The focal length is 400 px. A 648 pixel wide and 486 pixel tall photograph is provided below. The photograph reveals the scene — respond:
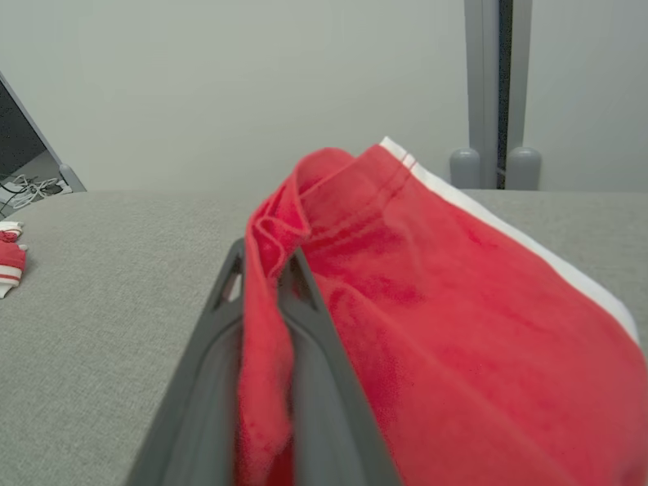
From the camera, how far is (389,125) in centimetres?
57.7

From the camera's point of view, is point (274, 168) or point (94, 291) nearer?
point (94, 291)

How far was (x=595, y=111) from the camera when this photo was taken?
0.482 meters

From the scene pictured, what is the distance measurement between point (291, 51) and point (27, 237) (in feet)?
1.380

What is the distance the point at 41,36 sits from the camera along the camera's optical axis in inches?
26.89

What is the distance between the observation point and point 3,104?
156.7 centimetres

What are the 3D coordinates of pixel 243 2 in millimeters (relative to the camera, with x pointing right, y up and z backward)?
(-110, 332, -523)

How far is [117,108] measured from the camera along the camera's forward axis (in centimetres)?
74.6

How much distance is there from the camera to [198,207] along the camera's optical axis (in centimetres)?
39.1

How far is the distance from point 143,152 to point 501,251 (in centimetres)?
81.1

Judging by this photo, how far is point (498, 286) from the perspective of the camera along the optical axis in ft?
0.520

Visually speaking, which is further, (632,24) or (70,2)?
(70,2)

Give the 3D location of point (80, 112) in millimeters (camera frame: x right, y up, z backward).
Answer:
(-528, 286, -794)

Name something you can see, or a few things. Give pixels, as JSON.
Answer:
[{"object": "red cloth", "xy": [443, 329]}]

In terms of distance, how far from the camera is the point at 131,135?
785 millimetres

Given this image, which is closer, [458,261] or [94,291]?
[458,261]

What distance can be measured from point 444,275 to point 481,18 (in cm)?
41.7

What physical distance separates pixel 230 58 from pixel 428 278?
1.809ft
